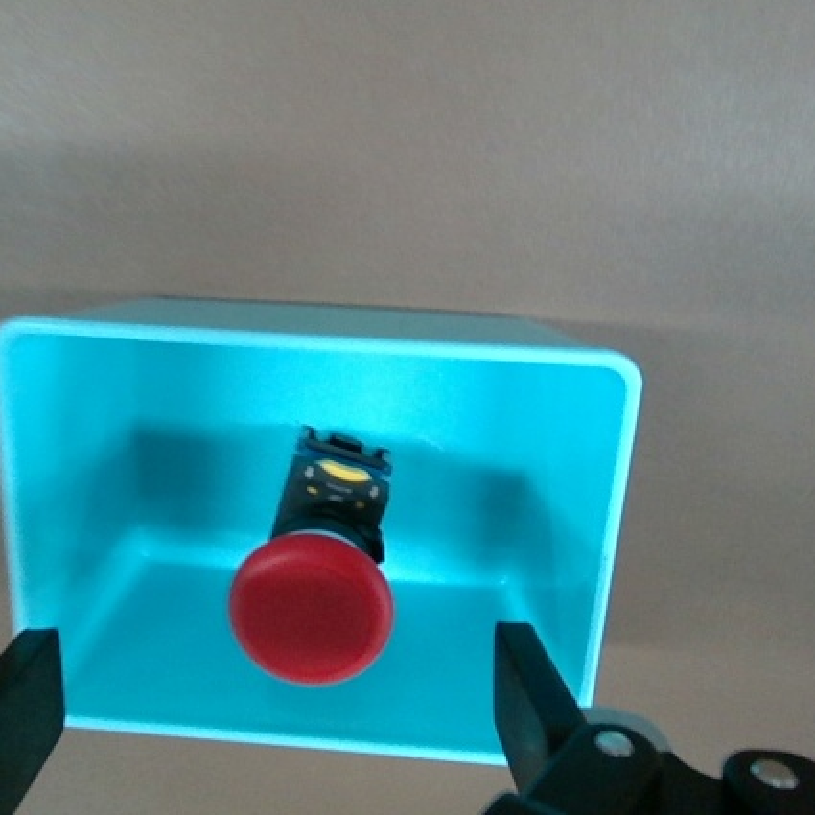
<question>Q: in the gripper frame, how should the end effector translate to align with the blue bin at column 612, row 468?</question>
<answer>Right 0.074 m and up 0.038 m</answer>
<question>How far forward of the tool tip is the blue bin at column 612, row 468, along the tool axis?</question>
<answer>Around 0.006 m</answer>
